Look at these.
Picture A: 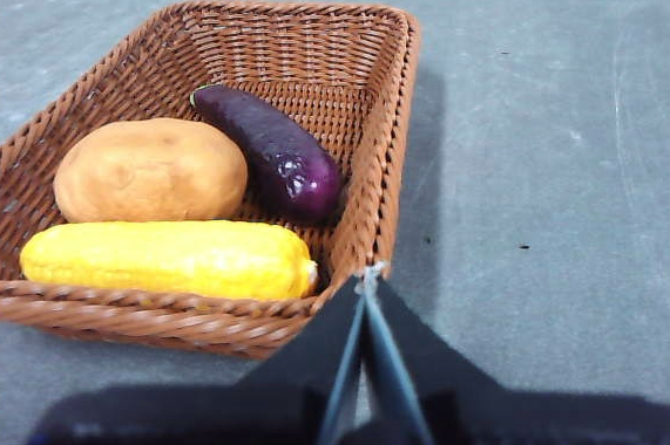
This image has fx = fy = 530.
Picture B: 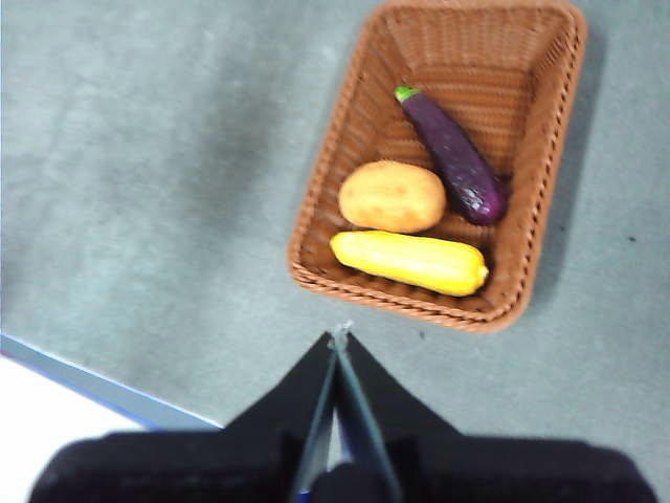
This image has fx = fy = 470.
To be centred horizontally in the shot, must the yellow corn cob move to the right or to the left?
left
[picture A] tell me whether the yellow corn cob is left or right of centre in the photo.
left
